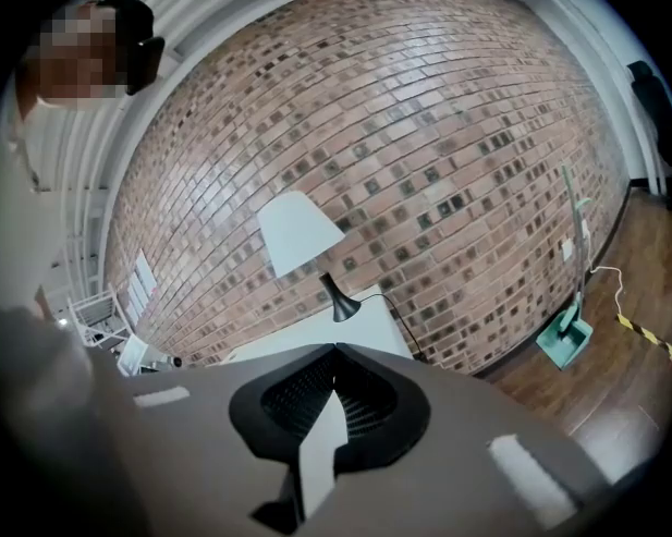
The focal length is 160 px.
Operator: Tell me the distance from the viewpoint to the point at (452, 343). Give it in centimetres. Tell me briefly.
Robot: 57.5 cm from the camera.
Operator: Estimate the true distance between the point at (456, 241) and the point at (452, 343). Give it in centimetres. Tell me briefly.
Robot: 42.5 cm
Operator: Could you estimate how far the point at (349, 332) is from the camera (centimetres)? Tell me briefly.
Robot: Maybe 38.0 cm.
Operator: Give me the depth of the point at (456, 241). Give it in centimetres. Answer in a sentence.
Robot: I'd estimate 48.4 cm.
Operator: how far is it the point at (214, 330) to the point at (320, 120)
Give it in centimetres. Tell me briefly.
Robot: Approximately 110.1 cm.
